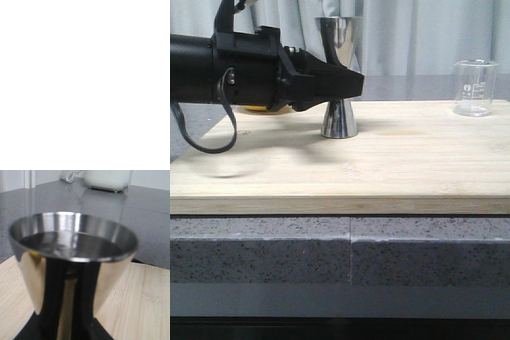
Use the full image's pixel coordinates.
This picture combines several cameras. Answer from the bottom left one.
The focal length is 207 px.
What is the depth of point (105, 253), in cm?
9.5
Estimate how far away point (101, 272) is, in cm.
6.0
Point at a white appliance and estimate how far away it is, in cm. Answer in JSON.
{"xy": [107, 179], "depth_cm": 89.8}
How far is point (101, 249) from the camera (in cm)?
9.7
